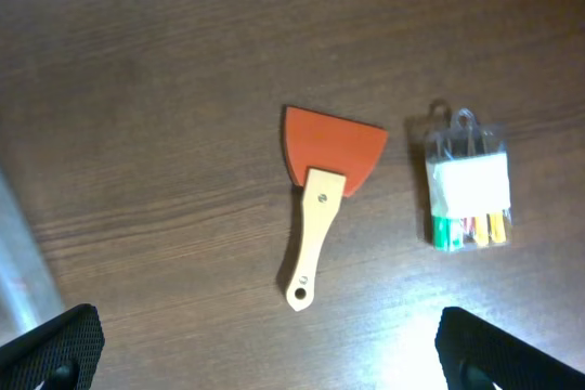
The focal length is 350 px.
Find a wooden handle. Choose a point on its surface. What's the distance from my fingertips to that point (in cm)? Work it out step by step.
Where the fingertips would meet: pixel (264, 322), depth ≈ 9.5 cm
Wooden handle: pixel (325, 183), depth ≈ 32.0 cm
Ahead = object depth - fingertip depth = 32.0 - 9.5 = 22.5 cm
Right of the fingertips ≈ 5.5 cm
Down from the fingertips ≈ -4.4 cm
Straight-line distance = sqrt(ahead^2 + right^2 + down^2) = sqrt(22.5^2 + 5.5^2 + (-4.4)^2) = 23.6 cm
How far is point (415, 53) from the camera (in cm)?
34.1
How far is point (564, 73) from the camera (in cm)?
34.4
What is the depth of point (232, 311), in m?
0.333
